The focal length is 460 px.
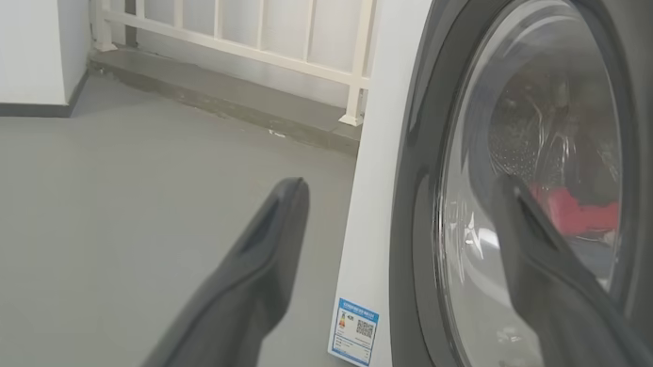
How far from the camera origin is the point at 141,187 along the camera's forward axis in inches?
49.46

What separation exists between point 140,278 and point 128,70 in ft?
3.685

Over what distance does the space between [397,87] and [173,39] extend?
1.528 m

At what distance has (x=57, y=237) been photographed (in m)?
1.038

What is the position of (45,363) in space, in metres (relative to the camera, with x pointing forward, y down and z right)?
(0.753, 0.264, -0.409)

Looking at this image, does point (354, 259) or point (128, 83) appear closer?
point (354, 259)

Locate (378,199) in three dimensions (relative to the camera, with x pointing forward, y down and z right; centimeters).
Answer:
(61.8, 2.1, 7.1)

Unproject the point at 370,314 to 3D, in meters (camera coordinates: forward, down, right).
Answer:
(0.700, 0.196, 0.068)

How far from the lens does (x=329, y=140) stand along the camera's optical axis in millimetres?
1533

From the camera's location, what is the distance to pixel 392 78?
21.58 inches

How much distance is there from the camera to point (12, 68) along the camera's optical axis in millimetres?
1563

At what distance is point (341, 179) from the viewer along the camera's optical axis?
1394 millimetres

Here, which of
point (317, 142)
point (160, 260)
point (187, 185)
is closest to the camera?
point (160, 260)

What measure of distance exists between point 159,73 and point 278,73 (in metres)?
0.443

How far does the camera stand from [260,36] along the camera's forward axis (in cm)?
157.3

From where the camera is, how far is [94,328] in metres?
0.822

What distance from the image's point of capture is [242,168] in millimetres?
1401

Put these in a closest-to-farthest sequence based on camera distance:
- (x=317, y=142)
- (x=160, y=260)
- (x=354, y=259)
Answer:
(x=354, y=259), (x=160, y=260), (x=317, y=142)

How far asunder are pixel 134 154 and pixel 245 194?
0.392 meters

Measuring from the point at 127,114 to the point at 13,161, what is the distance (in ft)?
1.442

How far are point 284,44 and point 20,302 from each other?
1.055 metres
